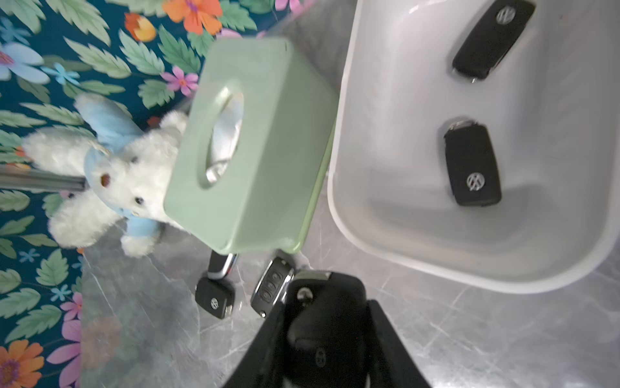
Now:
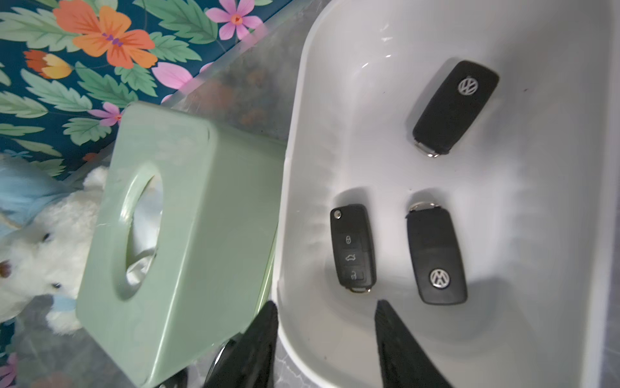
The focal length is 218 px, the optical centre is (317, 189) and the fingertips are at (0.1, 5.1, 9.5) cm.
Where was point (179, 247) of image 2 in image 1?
[257, 141]
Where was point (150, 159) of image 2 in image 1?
[234, 76]
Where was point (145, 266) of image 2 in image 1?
[221, 169]
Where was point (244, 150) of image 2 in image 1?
[308, 72]
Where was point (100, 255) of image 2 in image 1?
[187, 152]
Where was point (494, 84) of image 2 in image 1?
[530, 13]
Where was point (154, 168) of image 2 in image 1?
[237, 83]
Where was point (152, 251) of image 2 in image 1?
[226, 159]
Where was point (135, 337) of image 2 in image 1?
[215, 214]
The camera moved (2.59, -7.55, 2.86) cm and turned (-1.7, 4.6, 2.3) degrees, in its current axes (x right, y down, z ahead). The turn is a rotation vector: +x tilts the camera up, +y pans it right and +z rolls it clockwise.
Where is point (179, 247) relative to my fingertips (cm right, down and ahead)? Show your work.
In image 1: (257, 141)
Lens distortion: small
Without the rotation = (257, 141) rotated by (1.7, -4.6, -2.3) degrees = (235, 136)
Shift in y = 136 - 247 = -111 px
Pixels from centre = 136 - 189 = -53 px
Depth = (focal length × move down - pixels from centre × move ahead) / shift = (218 × (-7.55) - (-53) × 2.86) / (-111) = (-1645.9 - (-151.58)) / (-111) = -1494.32 / (-111) = 13.5 cm
Right of the camera ≈ -8.6 cm
Down from the camera ≈ 3.4 cm
Offset = (right, down, depth) - fingertips = (-8.6, 3.4, 13.5) - (0.1, 5.1, 9.5) = (-8.7, -1.7, 4.0) cm
Between the fingers? no
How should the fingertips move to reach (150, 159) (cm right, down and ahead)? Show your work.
In image 1: (234, 76)
Lens distortion: small, but non-square pixels can throw off triangulation
Depth by eye ≈ 15.4 cm
Right of the camera ≈ -11.9 cm
Down from the camera ≈ -2.0 cm
Offset = (right, down, depth) - fingertips = (-11.9, -2.0, 15.4) - (0.1, 5.1, 9.5) = (-12.0, -7.1, 5.9) cm
Between the fingers? no
